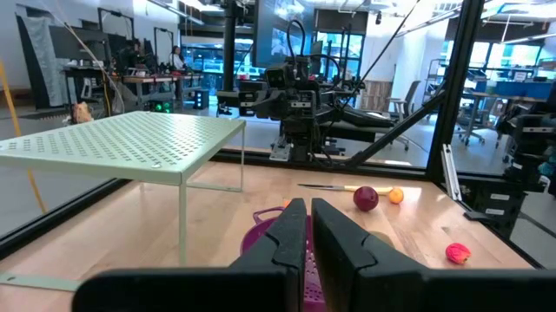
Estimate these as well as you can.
1. I'm about to grab the dark red ball. How wide is it (inches)?
1.8
2. From where this photo was taken, how far away is the dark red ball (inches)?
21.4
3. Give me the range from the camera to the orange-red oval fruit @ (x=458, y=254). In inches, please.
16.0
